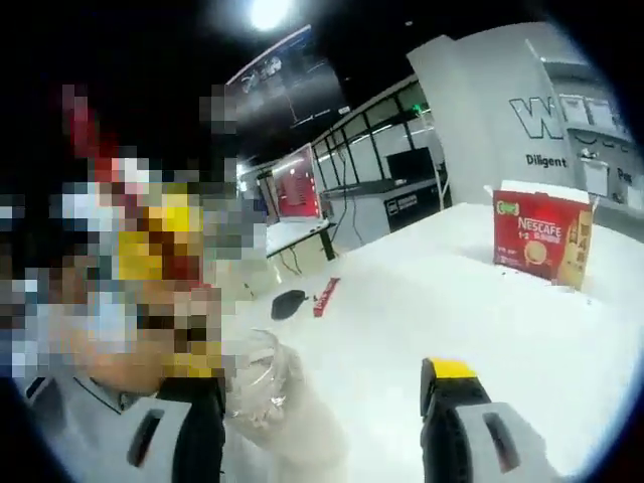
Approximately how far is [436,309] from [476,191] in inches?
96.37

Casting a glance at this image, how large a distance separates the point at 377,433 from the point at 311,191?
23.97 inches

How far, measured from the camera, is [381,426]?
0.595ft

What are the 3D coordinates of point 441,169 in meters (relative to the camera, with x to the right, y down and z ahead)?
(1.387, -1.071, 2.087)

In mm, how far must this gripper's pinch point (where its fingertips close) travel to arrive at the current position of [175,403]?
102

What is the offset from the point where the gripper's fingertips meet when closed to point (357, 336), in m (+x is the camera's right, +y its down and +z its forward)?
(0.046, 0.076, 0.216)

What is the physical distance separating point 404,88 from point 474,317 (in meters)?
3.968

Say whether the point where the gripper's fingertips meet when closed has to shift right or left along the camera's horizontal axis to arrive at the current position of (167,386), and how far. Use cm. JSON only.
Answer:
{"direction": "left", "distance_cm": 7.9}

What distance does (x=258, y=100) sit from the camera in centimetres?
53.2

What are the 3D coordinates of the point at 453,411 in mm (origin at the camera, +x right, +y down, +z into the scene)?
(46, 54, 50)

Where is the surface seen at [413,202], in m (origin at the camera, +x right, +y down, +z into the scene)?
(1.024, -0.657, 2.246)

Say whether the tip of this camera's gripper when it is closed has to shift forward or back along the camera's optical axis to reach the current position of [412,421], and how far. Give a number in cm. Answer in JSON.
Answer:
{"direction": "forward", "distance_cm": 4.6}

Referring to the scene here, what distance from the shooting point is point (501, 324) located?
0.779 feet

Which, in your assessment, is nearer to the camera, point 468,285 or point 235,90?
point 468,285

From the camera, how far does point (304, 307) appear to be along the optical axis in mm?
482

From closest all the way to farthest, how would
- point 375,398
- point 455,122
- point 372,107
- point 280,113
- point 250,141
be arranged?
point 375,398 → point 280,113 → point 250,141 → point 455,122 → point 372,107

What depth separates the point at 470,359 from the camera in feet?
0.708

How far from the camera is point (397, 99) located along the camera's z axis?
281.5 cm

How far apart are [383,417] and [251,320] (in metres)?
0.386

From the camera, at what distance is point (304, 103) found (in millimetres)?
487

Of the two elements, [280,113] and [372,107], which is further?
[372,107]

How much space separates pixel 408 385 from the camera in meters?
0.223

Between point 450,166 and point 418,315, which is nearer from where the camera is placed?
point 418,315

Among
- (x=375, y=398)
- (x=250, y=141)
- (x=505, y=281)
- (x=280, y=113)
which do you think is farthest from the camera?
(x=250, y=141)

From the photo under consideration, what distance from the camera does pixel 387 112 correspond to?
3.178 metres

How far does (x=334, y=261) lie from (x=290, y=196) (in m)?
0.290

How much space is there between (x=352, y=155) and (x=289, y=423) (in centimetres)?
496.6
